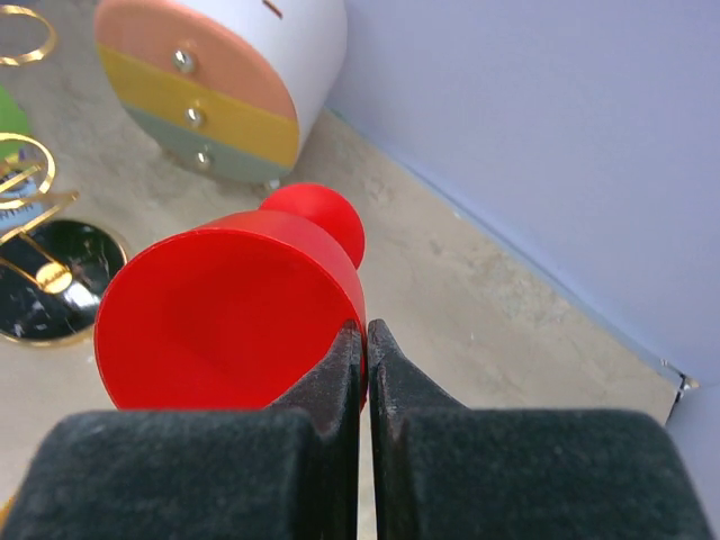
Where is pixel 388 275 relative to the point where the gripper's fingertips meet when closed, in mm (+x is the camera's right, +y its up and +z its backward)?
(30, 17, -460)

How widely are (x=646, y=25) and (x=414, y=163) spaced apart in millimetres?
346

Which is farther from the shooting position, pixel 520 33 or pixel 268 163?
pixel 268 163

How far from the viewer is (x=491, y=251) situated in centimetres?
65.7

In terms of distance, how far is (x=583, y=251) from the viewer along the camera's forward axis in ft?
2.002

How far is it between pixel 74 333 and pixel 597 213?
2.091 feet

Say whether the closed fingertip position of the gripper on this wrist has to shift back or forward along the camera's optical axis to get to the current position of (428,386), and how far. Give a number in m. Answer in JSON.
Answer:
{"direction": "back", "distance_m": 0.061}

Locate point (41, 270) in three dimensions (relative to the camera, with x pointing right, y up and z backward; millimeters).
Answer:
(-377, 6, -503)

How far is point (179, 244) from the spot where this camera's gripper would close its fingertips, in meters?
0.064

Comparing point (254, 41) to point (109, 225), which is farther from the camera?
point (109, 225)

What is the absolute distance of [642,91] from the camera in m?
0.424

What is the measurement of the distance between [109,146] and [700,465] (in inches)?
34.80

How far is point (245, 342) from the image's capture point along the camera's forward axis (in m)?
0.172

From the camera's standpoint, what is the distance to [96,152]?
59.1 centimetres

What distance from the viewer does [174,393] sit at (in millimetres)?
155

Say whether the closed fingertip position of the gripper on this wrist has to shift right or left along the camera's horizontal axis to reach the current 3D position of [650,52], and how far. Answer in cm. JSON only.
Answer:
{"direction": "right", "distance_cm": 25.9}

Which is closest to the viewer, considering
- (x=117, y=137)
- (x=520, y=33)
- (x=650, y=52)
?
(x=650, y=52)

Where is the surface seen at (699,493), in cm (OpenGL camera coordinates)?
(39.7, -26.0, -52.3)

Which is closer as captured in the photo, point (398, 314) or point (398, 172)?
point (398, 314)

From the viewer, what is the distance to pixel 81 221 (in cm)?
53.5

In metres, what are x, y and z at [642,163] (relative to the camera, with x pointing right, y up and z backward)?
(0.299, 0.122, -0.474)

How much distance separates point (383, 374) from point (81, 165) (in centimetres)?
64.0

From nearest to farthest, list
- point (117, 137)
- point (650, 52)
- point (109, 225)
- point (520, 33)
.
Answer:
point (650, 52) < point (520, 33) < point (109, 225) < point (117, 137)

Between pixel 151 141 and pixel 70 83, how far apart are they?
148mm

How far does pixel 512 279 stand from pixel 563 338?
0.108m

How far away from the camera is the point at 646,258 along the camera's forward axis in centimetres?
55.6

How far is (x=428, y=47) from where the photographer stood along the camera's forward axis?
53.0 cm
